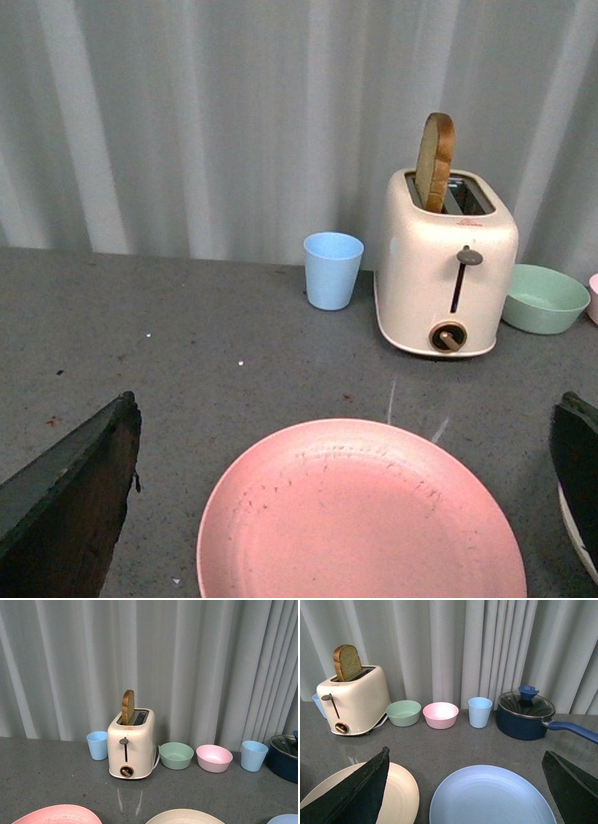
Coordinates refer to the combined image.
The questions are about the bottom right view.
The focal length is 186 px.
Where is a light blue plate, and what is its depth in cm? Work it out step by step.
Pixel: (493, 796)
Opposite edges: (433, 794), (541, 794)
Apparent span = 541 - 433 = 108 px
True span ≈ 21.1 cm
Distance = focal length * true span / apparent span = 186 * 21.1 / 108 = 36.3 cm
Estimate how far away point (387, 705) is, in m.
0.663
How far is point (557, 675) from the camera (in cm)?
64.1
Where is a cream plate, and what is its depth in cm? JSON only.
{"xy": [400, 789], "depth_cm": 38.7}
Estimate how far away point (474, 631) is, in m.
0.547
